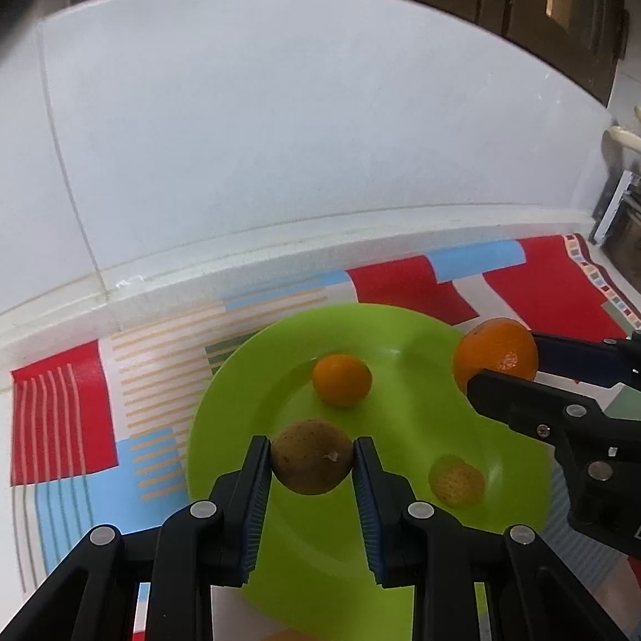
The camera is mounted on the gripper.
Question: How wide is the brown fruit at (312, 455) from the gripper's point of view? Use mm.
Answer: Something like 26 mm.

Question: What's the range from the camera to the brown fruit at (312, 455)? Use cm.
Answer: Around 10.3 cm.

